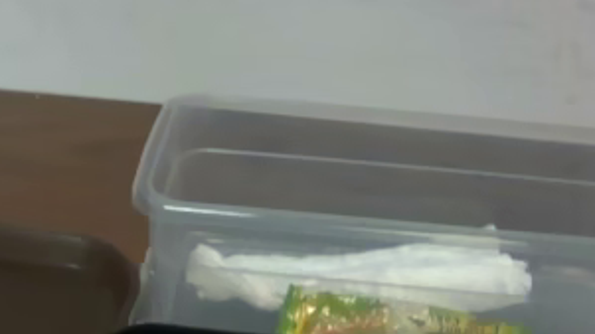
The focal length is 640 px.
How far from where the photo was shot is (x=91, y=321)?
338 mm

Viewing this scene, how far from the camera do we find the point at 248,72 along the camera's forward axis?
1.981ft

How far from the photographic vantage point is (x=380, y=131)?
0.39 m

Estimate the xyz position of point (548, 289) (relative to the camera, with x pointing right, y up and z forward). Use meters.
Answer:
(0.121, -0.060, 0.322)

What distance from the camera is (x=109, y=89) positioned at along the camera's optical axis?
0.61 m

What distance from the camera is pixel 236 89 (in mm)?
611

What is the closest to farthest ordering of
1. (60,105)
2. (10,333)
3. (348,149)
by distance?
(10,333) < (348,149) < (60,105)

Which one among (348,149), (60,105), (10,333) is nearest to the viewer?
(10,333)

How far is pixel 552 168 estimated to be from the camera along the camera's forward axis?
0.41 m

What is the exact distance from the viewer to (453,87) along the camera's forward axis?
0.62 meters

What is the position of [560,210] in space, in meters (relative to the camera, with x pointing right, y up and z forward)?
(0.164, -0.028, 0.420)

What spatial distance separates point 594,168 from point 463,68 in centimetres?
22.4

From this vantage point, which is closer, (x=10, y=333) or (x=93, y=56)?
(x=10, y=333)

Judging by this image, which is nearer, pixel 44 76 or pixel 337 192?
pixel 337 192

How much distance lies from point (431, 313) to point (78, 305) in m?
0.19

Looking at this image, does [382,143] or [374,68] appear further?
[374,68]

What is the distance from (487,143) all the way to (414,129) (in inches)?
1.80

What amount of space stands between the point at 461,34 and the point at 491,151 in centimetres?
22.6

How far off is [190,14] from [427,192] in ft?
0.94

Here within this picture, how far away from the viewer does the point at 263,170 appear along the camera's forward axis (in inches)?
15.48

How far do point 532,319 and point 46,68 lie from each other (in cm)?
47.2

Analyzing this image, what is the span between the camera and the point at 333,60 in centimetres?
60.3

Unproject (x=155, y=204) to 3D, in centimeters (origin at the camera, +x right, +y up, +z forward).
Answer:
(-5.9, -1.5, 26.0)
